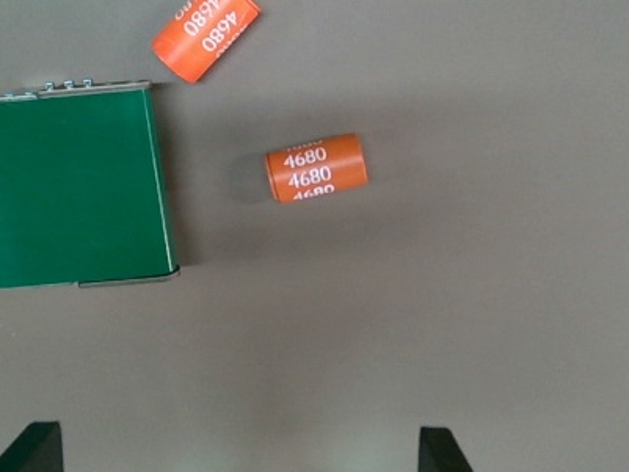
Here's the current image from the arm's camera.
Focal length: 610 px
What's the distance from my viewpoint to the surface at (552,348)?
Answer: 63.0 centimetres
which one closer to camera, the surface at (290,306) or the surface at (232,72)?
Answer: the surface at (232,72)
Which is at less depth: the surface at (349,207) or the surface at (603,391)?
Answer: the surface at (349,207)
How far does the surface at (0,248) lie from the point of view of this shot?
Answer: 47.2 centimetres
Less than 100 centimetres between the lens and the surface at (369,312)?
Answer: yep
How long would a straight line from the surface at (0,248) to the surface at (552,348) be?
Answer: 52.8 centimetres
How far does the surface at (603,391) sit from the surface at (232,72)?
Answer: 50.2 centimetres
